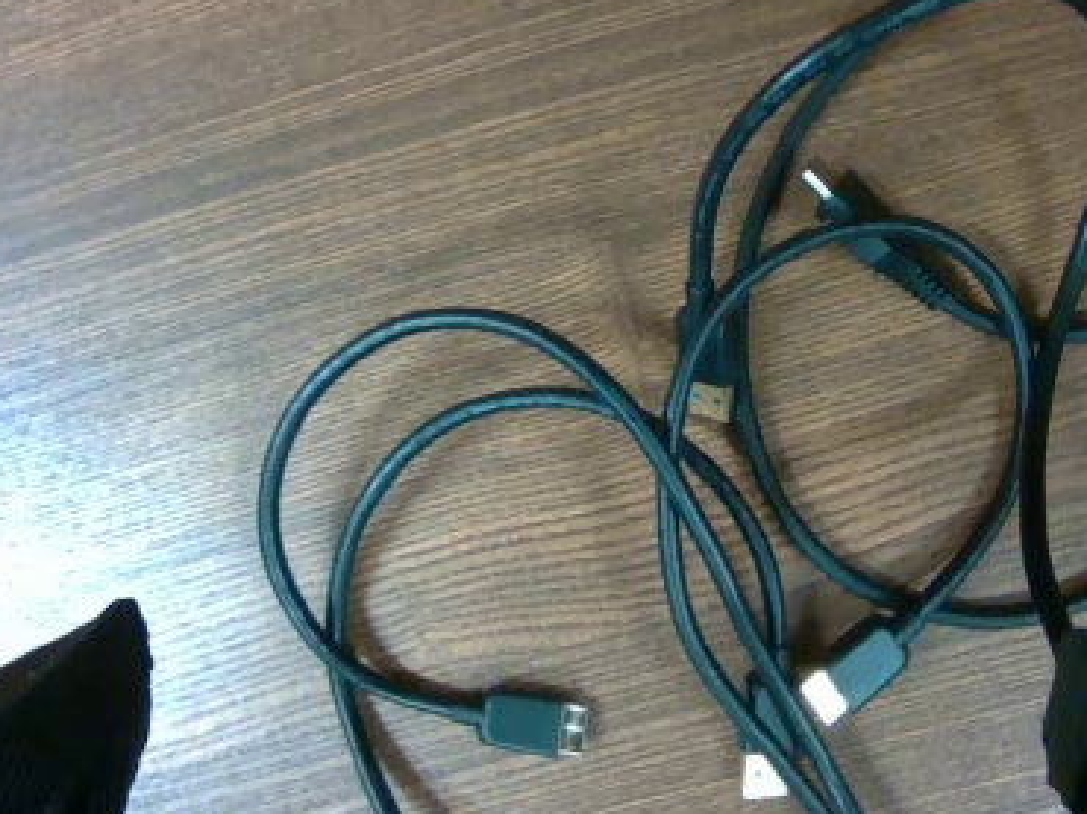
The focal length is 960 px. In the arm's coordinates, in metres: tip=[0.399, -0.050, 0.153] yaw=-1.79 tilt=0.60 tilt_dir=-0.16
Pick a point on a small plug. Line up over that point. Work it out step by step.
Small plug: pixel (536, 724)
Spot straight below the gripper: (640, 555)
Offset right in the picture ≈ -0.026 m
Offset up in the picture ≈ -0.043 m
Picture right, in the arm's axes = (cos(yaw), sin(yaw)) = (cos(-1.79), sin(-1.79)) = (-0.217, -0.976)
Picture up, in the arm's axes = (-sin(yaw), cos(yaw)) = (0.976, -0.217)
Move = offset right · picture right + offset up · picture up = -0.026 · (-0.217, -0.976) + (-0.043) · (0.976, -0.217) = (-0.036, 0.035) m
Goal = tip + move = (0.399, -0.050) + (-0.036, 0.035) = (0.363, -0.015) m
Distance to move = √((-0.036)² + 0.035²) = 0.050 m
Lined up already (within 0.02 m)? 0.050 ≥ 0.02, so no
